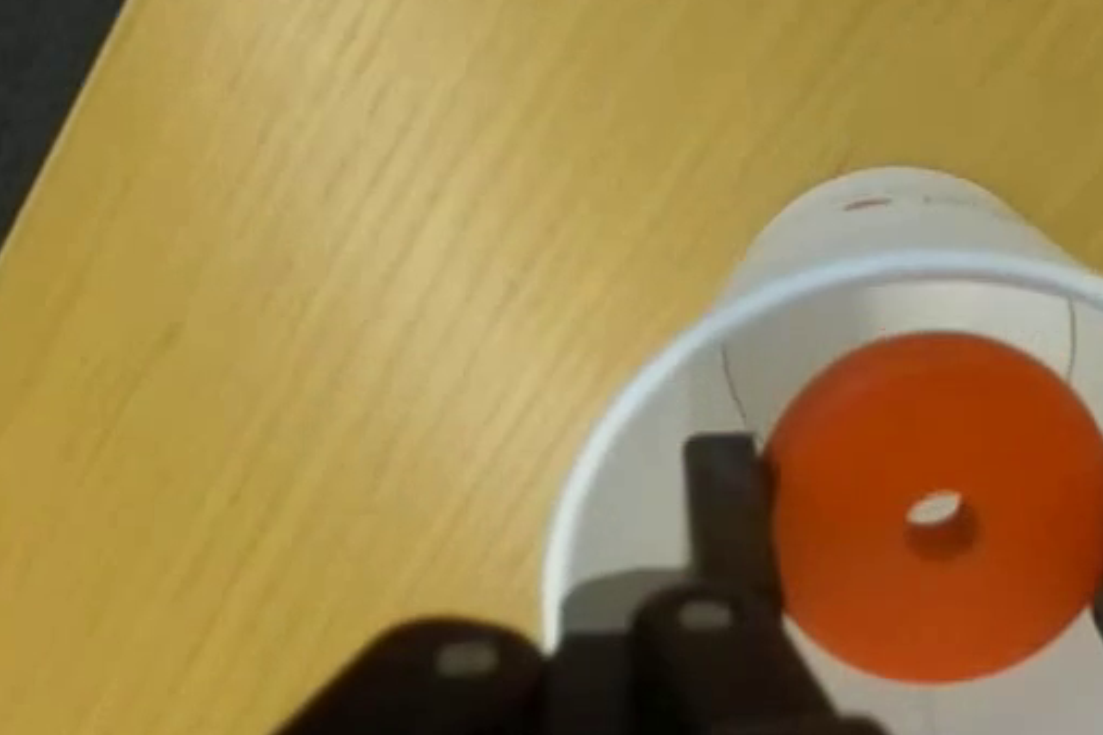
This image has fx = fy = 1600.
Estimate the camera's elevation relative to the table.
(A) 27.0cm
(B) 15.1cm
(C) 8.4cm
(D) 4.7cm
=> A
